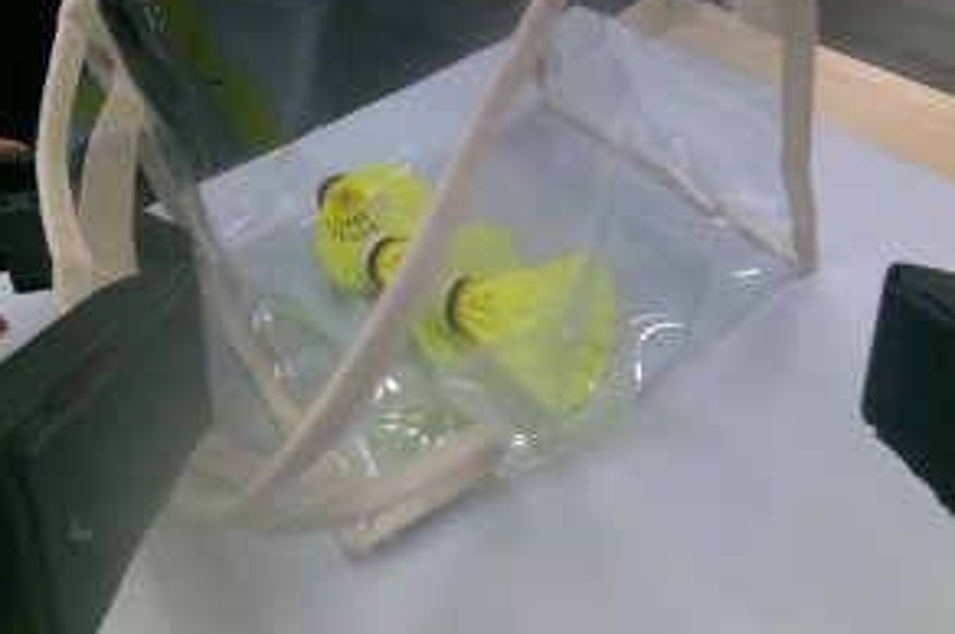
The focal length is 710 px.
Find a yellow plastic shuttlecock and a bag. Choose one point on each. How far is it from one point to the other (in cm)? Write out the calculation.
Yellow plastic shuttlecock: pixel (371, 200), depth ≈ 36.5 cm
Bag: pixel (564, 165), depth ≈ 42.1 cm
Offset across the image ≈ 10.9 cm
Depth offset = 42.1 - 36.5 = 5.6 cm
Total distance = √(offset across the image² + depth offset²) = √(10.9² + 5.6²) = 12.3 cm
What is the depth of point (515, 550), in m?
0.264
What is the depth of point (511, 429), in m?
0.300
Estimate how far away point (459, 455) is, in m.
0.277
